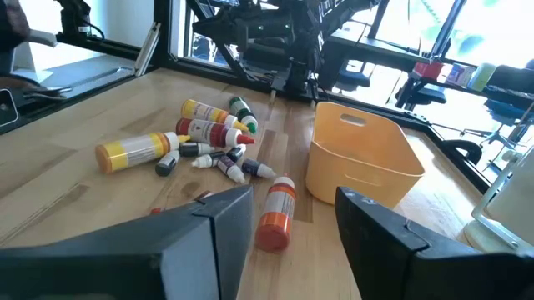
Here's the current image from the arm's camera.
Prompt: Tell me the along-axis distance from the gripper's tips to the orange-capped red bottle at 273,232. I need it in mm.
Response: 118 mm

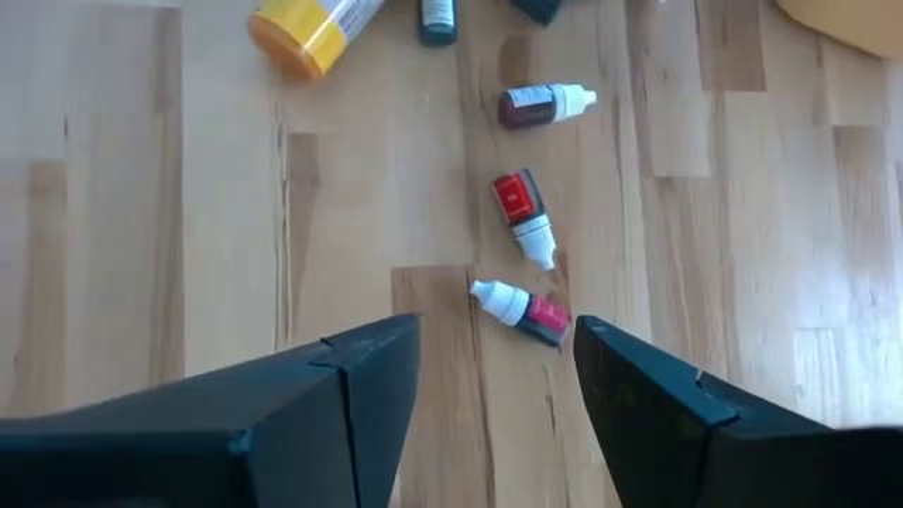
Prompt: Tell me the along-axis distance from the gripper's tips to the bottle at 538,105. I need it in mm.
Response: 131 mm

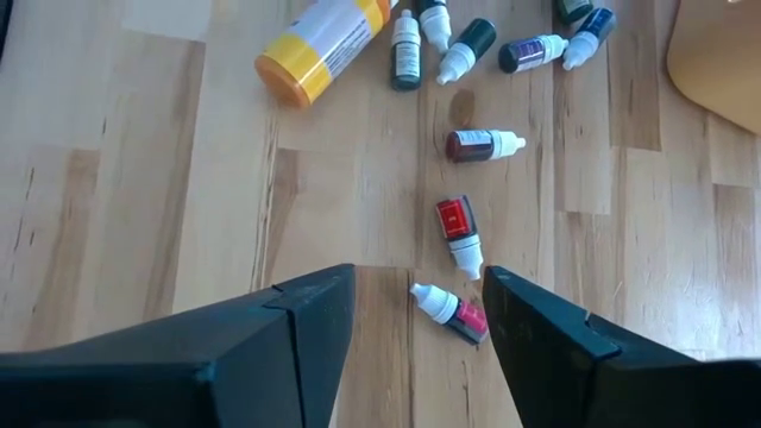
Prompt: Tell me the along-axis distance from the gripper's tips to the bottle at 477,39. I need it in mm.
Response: 165 mm

